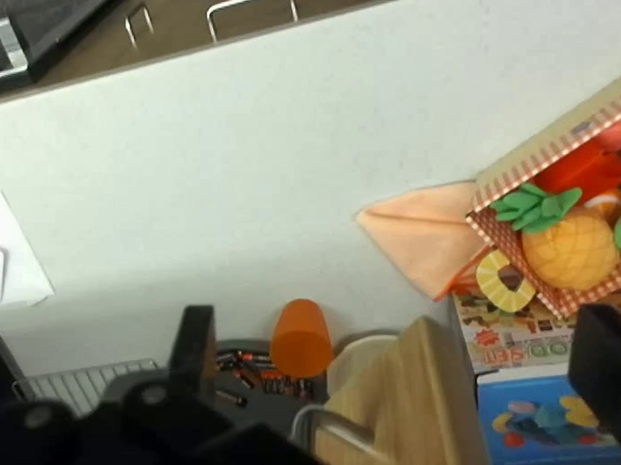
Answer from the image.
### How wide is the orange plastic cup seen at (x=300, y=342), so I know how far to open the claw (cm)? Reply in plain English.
The orange plastic cup seen at (x=300, y=342) is roughly 7.1 centimeters across.

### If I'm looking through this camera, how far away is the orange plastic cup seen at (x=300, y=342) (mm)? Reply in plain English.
Relative to the camera, the orange plastic cup seen at (x=300, y=342) sits at a depth of 819 millimeters.

